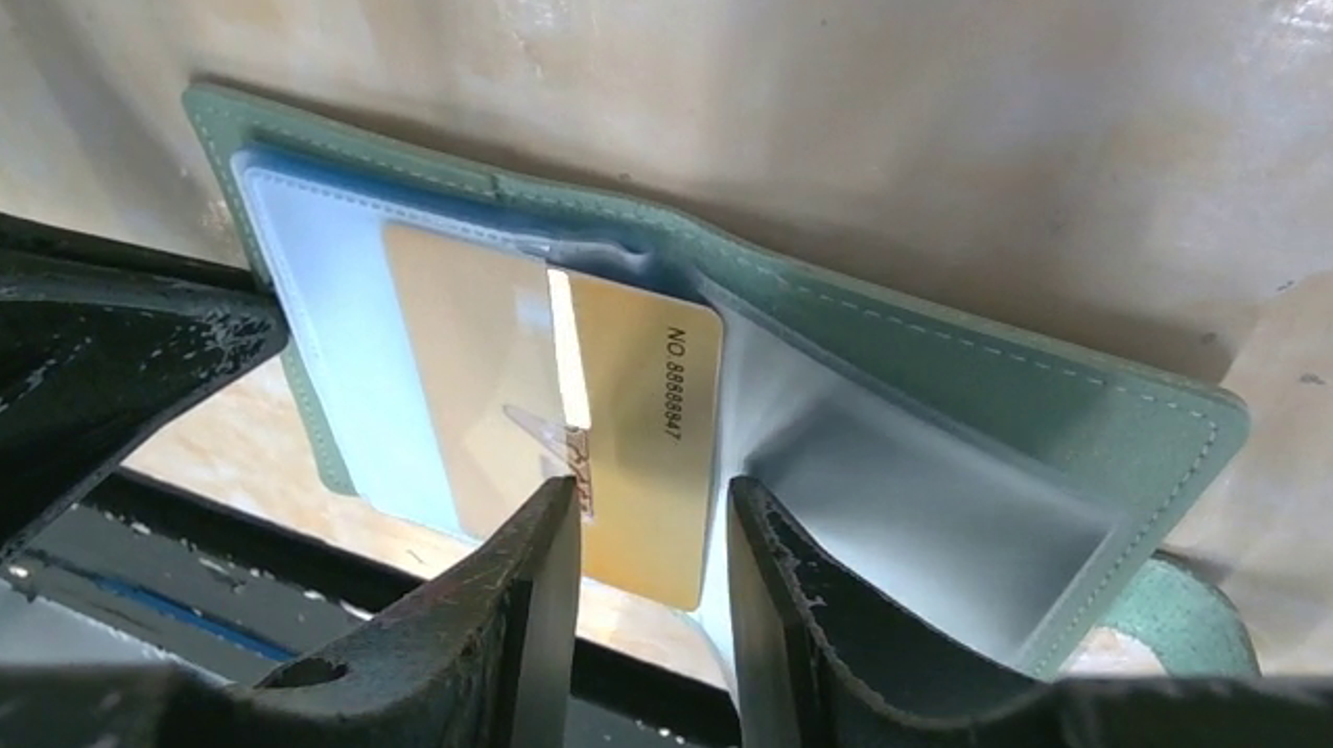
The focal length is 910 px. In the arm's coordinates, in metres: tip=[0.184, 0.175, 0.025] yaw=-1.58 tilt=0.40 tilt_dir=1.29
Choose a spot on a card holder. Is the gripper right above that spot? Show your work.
Card holder: at (1104, 421)
Going straight down, the gripper lands at: (665, 467)
Error right in the image ≈ 0.061 m
Error up in the image ≈ 0.033 m
Image right, in the arm's axes = (cos(yaw), sin(yaw)) = (cos(-1.58), sin(-1.58)) = (-0.009, -1.000)
Image up, in the arm's axes = (-sin(yaw), cos(yaw)) = (1.000, -0.009)
Move = error right × image right + error up × image up = 0.061 × (-0.009, -1.000) + 0.033 × (1.000, -0.009) = (0.032, -0.061) m
Goal = tip + move = (0.184, 0.175) + (0.032, -0.061) = (0.216, 0.114) m
Length of the move = √(0.032² + (-0.061)²) = 0.069 m
Lined up (within 0.02 m)? 0.069 ≥ 0.02, so no
